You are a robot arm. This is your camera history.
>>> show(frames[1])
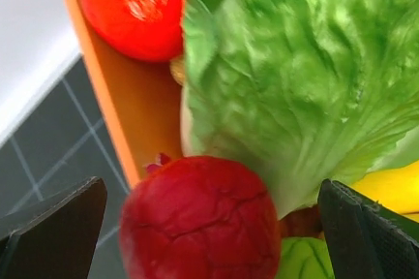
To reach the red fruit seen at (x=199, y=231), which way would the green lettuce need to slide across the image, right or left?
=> left
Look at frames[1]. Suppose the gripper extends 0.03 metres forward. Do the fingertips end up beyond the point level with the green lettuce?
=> yes
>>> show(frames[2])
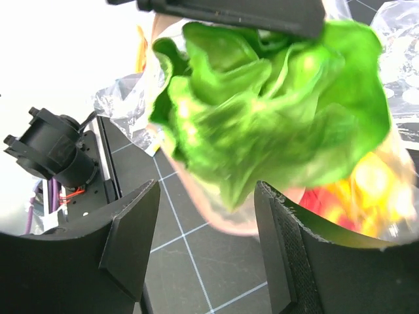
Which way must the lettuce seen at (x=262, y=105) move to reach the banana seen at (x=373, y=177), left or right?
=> right
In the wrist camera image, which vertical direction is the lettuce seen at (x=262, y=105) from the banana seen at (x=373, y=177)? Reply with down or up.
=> up
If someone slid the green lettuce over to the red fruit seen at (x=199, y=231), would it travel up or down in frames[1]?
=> down
